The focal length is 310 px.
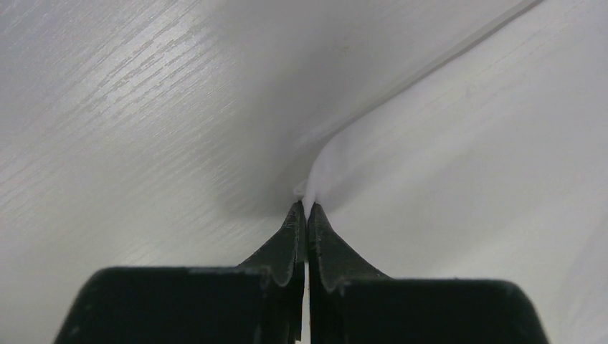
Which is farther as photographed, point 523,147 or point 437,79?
point 523,147

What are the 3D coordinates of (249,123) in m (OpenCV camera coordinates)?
(-0.025, -0.022, 0.130)

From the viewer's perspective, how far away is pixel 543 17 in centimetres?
13.6

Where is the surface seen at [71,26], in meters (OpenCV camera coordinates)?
(-0.081, -0.051, 0.104)

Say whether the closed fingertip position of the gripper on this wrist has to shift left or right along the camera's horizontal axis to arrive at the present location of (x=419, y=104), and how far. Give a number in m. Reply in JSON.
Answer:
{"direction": "right", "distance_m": 0.051}

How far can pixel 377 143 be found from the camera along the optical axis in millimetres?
145

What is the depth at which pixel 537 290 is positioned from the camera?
21.8cm

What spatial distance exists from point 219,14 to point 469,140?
0.127 m

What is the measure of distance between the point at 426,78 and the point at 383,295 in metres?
0.125

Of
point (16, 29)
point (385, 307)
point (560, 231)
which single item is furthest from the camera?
point (560, 231)

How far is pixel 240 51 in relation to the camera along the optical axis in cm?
11.8

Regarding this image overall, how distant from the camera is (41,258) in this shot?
136mm

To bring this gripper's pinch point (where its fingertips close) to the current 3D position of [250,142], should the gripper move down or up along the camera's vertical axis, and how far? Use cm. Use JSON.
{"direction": "up", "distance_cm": 3.1}

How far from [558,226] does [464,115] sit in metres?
0.114

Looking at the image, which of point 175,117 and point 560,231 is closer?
point 175,117

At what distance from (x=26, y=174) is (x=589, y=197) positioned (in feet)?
0.962

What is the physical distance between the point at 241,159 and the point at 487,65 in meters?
0.119

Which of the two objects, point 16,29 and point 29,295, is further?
point 29,295

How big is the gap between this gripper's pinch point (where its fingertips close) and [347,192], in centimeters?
2.2

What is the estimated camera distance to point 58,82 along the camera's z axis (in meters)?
0.110

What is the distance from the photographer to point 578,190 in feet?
0.605

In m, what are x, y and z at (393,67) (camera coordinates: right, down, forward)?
(0.036, -0.046, 0.132)

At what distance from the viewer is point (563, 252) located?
0.206 m

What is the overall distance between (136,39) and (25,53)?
36 mm

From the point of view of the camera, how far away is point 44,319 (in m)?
0.150

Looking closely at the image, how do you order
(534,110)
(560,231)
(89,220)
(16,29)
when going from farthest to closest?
1. (560,231)
2. (534,110)
3. (89,220)
4. (16,29)

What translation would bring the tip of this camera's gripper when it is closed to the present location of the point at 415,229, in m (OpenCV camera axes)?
(0.060, 0.013, 0.022)
